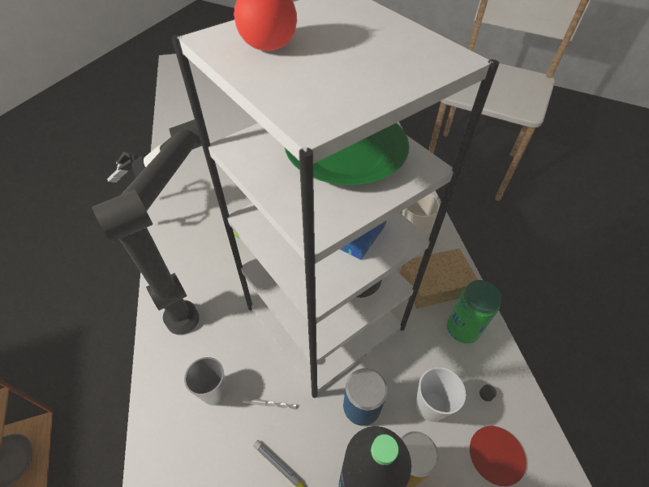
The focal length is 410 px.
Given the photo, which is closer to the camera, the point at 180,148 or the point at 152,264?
the point at 152,264

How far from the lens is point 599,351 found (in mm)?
1546

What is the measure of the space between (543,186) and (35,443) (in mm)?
2405

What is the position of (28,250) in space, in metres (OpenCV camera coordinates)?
(-1.321, 0.031, 1.823)

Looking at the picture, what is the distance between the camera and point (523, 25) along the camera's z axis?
5.884 feet

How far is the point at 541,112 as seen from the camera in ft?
5.627

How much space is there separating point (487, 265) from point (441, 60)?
151.3 centimetres

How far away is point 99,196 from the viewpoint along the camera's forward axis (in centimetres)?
203.1

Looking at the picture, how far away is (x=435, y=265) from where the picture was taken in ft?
3.132

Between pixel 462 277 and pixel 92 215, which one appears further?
pixel 92 215

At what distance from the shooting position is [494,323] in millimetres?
921

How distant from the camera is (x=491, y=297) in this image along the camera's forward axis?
2.597ft

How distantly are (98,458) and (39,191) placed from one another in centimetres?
140.2

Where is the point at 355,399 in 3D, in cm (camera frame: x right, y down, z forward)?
(5.4, 27.0, 70.7)

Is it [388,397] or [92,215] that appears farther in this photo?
[92,215]

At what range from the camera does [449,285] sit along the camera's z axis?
3.024 feet

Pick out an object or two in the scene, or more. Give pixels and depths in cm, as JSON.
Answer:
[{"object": "cup", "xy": [440, 394], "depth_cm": 81.1}, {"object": "bottle", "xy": [376, 460], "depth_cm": 48.0}, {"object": "cap", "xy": [487, 393], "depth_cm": 80.6}, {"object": "coaster", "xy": [497, 455], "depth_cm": 75.0}]

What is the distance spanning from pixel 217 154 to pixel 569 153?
2.303 metres
